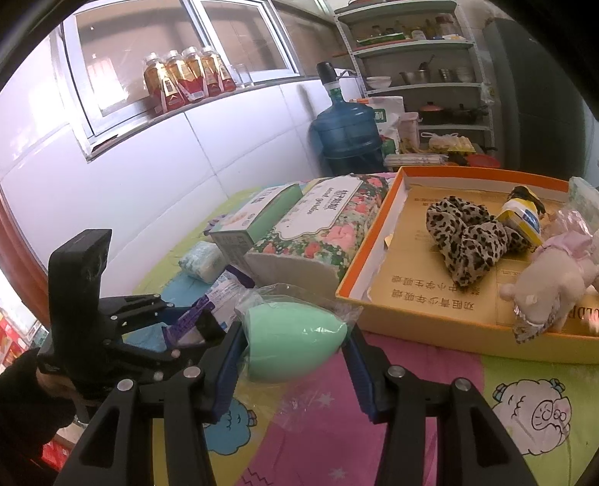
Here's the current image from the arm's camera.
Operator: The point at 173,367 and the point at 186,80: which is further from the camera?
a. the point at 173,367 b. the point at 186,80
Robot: b
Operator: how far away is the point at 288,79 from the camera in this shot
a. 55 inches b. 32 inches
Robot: b
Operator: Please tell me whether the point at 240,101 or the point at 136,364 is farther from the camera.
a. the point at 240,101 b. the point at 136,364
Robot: a
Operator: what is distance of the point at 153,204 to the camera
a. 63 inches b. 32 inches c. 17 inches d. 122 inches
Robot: c
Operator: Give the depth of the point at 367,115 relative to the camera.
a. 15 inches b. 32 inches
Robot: b
